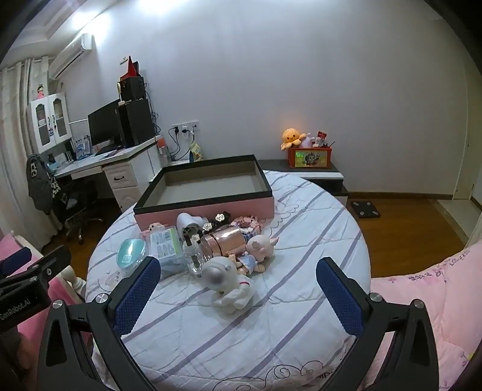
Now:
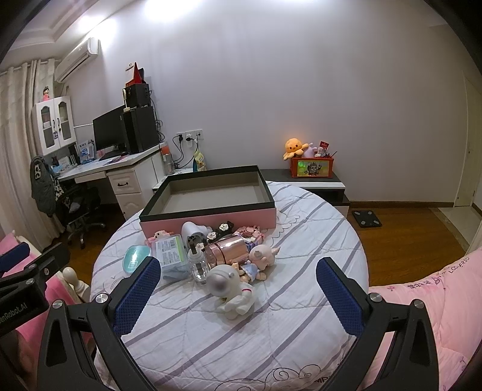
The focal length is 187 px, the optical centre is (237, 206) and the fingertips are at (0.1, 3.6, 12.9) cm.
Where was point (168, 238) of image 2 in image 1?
[163, 230]
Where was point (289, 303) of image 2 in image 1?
[289, 296]
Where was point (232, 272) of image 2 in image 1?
[229, 264]
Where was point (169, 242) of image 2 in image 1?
[163, 235]
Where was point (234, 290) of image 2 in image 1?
[231, 283]
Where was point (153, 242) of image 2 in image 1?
[148, 235]
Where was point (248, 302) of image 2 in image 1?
[246, 295]
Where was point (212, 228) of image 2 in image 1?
[208, 218]
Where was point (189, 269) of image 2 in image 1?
[184, 262]
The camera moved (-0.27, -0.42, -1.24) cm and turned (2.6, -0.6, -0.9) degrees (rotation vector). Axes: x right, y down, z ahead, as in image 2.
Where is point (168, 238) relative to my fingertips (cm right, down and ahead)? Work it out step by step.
In image 1: (163, 230)
Lens distortion: small
With the camera's turn undone = (163, 230) rotated by (-2.6, 0.6, 0.9) degrees = (164, 237)
Disparity in x = 164 - 168 = -4 px, too small to triangulate
Depth ≈ 32.3 cm
Right of the camera ≈ -12.6 cm
Down from the camera ≈ 5.9 cm
From the fingertips = (right, down, depth) - fingertips = (-12.6, 5.9, 32.3) - (0.1, 3.6, 12.9) = (-12.7, 2.3, 19.4) cm
Would the fingertips close on that exact spot? no
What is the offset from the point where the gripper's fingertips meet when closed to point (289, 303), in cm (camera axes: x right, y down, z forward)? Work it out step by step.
In image 1: (289, 296)
Lens distortion: too large to triangulate
Depth ≈ 22.0 cm
Right of the camera ≈ 7.0 cm
Down from the camera ≈ 13.2 cm
From the fingertips = (right, down, depth) - fingertips = (7.0, 13.2, 22.0) - (0.1, 3.6, 12.9) = (6.9, 9.6, 9.1) cm
Would the fingertips close on that exact spot? no
